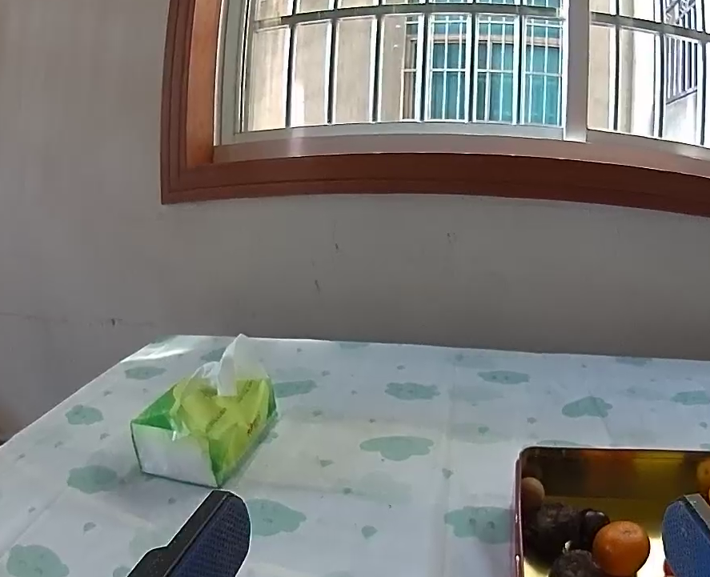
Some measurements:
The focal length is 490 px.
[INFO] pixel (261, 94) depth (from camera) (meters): 1.050
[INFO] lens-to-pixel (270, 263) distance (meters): 0.887
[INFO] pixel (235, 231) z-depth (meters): 0.894
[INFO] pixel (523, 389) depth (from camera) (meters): 0.563
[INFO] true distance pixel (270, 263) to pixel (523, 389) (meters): 0.510
